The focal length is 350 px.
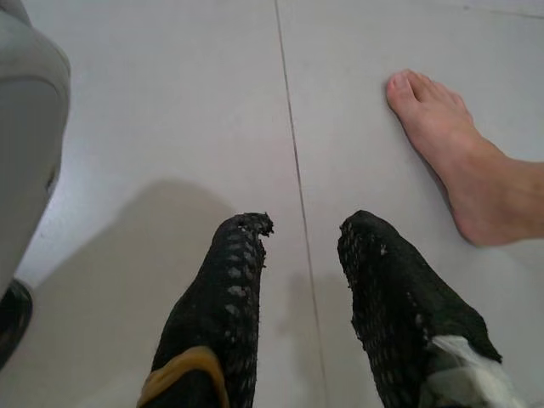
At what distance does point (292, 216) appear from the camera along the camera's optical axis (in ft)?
1.300

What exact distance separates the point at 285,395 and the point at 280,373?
25 mm

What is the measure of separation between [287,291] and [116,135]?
248mm

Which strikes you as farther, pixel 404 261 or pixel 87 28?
pixel 87 28

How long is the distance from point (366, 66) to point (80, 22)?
0.342 metres

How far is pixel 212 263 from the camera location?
0.070 metres

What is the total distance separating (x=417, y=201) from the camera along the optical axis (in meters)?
0.448

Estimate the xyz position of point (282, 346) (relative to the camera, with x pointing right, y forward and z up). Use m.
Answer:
(0.012, 0.375, -0.157)

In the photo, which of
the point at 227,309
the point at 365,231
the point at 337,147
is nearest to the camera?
the point at 227,309

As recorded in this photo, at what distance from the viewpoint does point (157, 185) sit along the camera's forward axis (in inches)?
14.14

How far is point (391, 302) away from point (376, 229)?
0.065 feet

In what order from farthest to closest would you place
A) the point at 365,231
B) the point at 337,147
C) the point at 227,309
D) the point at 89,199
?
the point at 337,147 > the point at 89,199 > the point at 365,231 > the point at 227,309

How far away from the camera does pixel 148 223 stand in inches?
13.88

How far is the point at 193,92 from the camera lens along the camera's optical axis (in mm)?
383

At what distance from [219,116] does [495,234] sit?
35.7cm

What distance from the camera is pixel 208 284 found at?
0.066 meters

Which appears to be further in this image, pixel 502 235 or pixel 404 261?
pixel 502 235

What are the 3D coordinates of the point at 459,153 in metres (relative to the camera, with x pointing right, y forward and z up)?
(0.228, 0.413, 0.060)

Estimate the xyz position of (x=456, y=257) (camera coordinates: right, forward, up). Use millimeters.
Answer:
(245, 454, -72)

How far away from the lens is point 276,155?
1.316 ft

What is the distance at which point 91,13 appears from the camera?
36.3cm

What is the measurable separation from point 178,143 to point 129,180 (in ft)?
0.210

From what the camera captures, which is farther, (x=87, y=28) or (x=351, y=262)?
(x=87, y=28)
